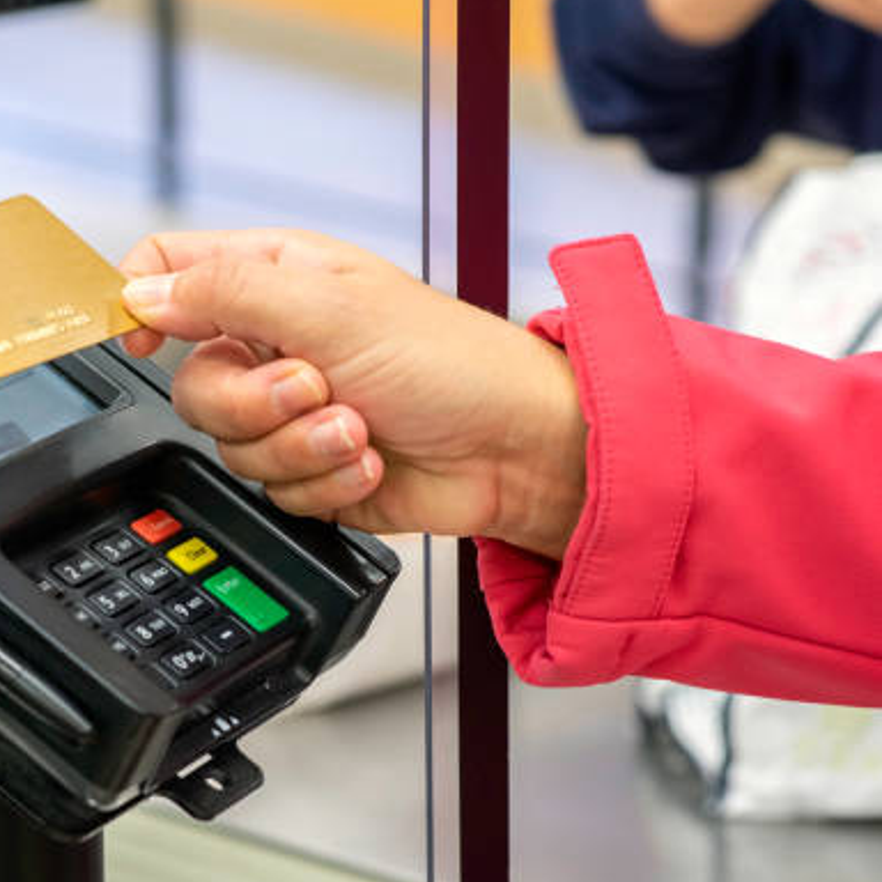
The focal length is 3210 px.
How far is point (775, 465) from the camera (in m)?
0.964
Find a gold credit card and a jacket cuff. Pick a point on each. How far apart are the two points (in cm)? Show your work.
Gold credit card: pixel (3, 283), depth ≈ 89.3 cm
Jacket cuff: pixel (616, 481), depth ≈ 93.6 cm
Gap in the image plane ≈ 18.5 cm
Depth gap = 93.6 − 89.3 = 4.3 cm
Total distance = √(gap in the image plane² + depth gap²) = √(18.5² + 4.3²) = 19.0 cm
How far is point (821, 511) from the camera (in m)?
0.973
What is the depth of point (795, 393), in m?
0.976
